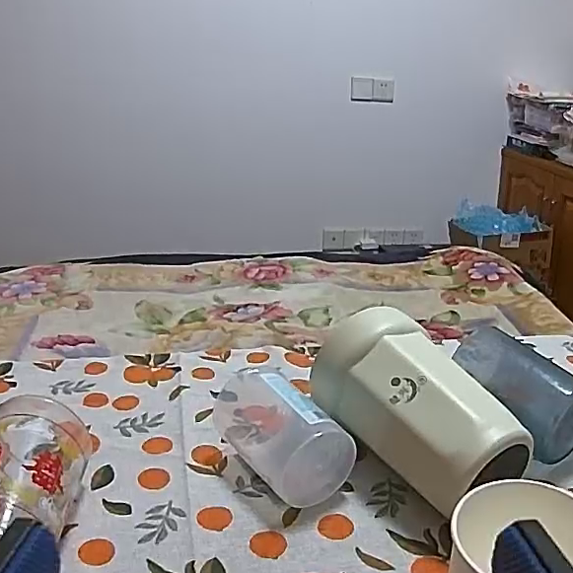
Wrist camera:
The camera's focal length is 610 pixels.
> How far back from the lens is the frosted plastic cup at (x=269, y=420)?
About 35.1 cm from the camera.
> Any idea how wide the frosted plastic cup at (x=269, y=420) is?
Close to 5.3 cm.
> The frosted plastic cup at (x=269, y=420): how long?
Looks like 9.3 cm.
